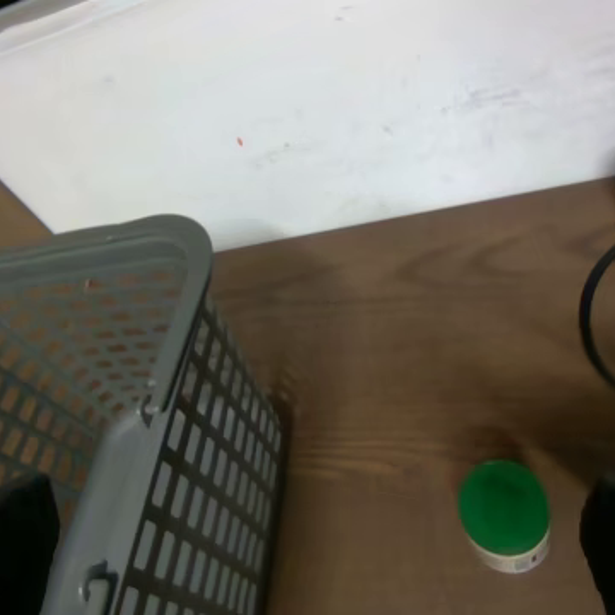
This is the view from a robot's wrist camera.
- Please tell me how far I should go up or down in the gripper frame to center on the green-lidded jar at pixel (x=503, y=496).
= down: 23.8 cm
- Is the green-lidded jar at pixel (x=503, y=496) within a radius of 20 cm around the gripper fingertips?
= no
